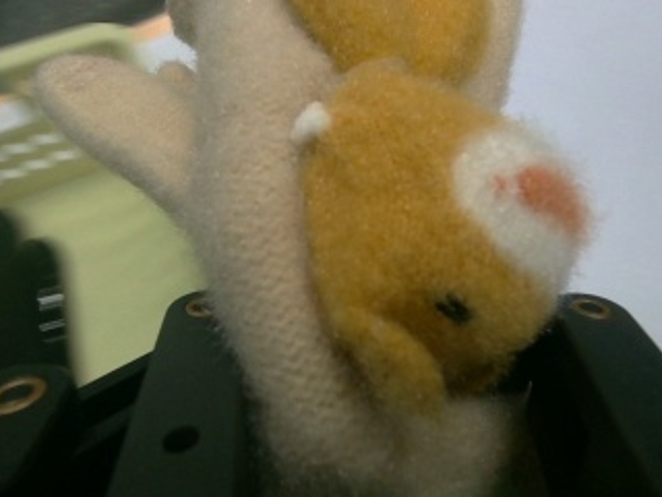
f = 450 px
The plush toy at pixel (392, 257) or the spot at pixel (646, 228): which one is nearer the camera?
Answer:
plush toy at pixel (392, 257)
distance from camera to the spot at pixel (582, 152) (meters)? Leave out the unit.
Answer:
0.273
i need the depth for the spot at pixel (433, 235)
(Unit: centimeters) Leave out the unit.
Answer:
6.1
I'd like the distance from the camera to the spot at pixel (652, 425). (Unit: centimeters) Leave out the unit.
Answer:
5.3
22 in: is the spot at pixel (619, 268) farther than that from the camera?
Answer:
Nope.
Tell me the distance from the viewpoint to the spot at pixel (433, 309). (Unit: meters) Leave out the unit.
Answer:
0.062
